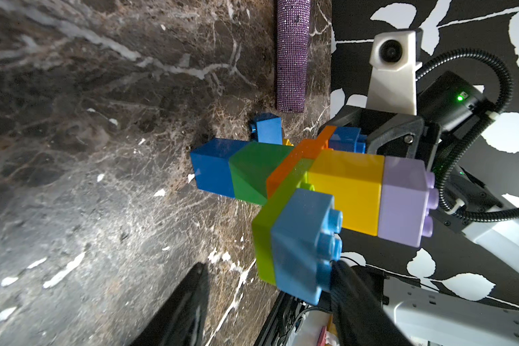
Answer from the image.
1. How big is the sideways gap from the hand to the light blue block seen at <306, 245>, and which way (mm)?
15 mm right
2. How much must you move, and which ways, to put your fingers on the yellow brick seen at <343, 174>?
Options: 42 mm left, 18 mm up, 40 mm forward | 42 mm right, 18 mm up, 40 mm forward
42 mm right, 18 mm up, 40 mm forward
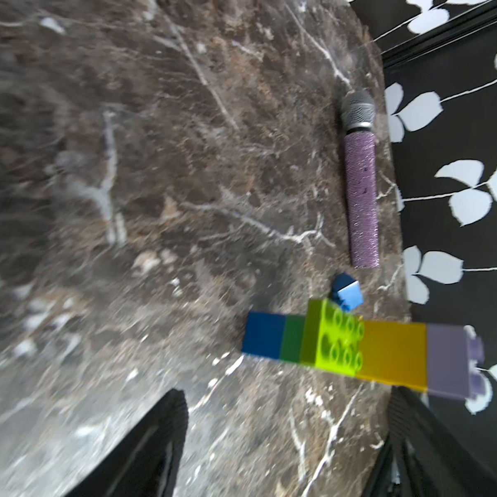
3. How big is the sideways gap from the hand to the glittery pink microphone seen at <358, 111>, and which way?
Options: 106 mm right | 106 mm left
106 mm right
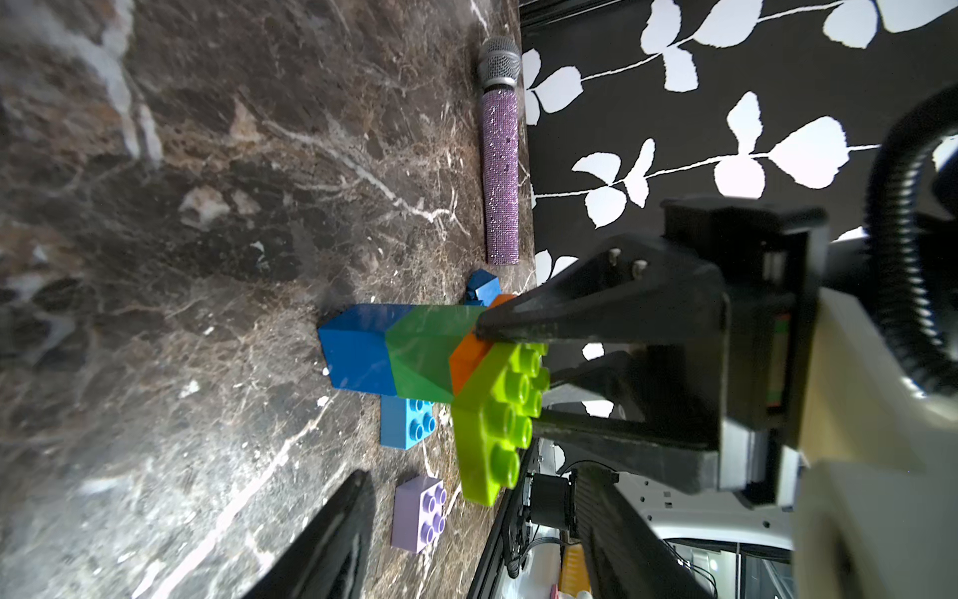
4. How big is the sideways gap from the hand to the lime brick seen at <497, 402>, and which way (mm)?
8 mm right
